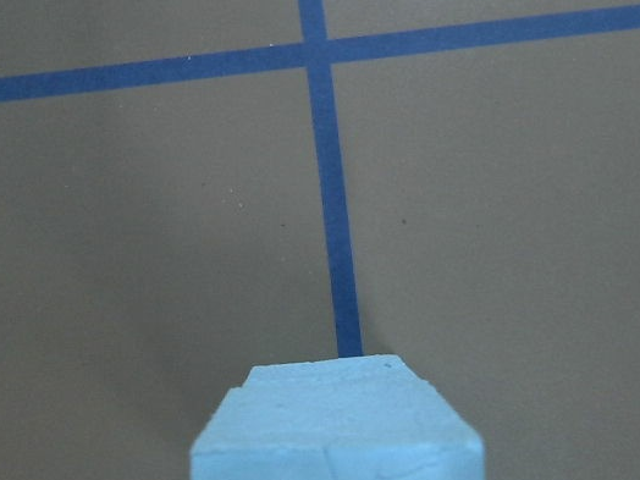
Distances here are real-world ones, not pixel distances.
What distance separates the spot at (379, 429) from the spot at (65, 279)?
roughly 6.2 in
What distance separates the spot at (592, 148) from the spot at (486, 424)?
roughly 4.8 in
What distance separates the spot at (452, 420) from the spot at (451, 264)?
roughly 4.2 in
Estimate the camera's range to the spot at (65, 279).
roughly 9.0 in
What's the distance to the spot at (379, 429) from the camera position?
roughly 5.0 in
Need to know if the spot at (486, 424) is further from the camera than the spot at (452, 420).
yes
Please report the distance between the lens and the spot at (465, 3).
roughly 9.2 in
